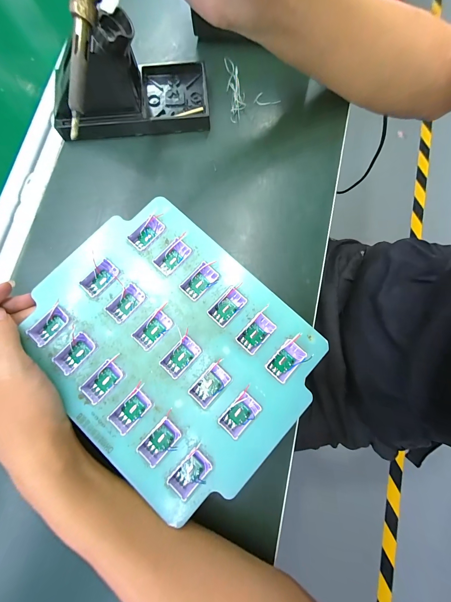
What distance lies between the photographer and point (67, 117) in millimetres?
242

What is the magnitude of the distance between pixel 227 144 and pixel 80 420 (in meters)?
0.298

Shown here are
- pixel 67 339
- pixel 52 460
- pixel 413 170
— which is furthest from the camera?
pixel 413 170

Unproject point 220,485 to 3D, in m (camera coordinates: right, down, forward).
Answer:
(-0.003, 0.136, 0.171)

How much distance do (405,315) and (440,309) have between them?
0.180 ft

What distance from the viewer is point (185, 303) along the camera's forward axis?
0.637ft

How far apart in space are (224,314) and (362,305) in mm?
284

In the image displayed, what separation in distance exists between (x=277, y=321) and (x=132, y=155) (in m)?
0.238

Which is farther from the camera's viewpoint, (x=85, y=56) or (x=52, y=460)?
(x=52, y=460)

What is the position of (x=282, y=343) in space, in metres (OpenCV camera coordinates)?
(0.046, 0.034, 0.189)

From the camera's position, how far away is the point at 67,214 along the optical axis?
24.0 centimetres

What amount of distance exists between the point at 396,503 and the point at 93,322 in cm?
121.5

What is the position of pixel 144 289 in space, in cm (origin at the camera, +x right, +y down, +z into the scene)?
(-6.8, -0.9, 19.4)

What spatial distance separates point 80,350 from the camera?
0.639ft

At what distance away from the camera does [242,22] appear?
0.568 ft

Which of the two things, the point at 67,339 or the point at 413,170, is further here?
the point at 413,170

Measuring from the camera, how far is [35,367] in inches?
6.92

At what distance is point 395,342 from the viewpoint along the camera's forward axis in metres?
0.321

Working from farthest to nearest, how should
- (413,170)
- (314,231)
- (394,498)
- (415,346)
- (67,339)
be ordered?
(394,498) → (413,170) → (415,346) → (314,231) → (67,339)

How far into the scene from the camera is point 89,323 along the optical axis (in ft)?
0.627

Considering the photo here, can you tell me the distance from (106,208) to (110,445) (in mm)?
221

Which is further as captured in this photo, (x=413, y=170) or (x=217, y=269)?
(x=413, y=170)

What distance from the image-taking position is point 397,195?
2.106 feet
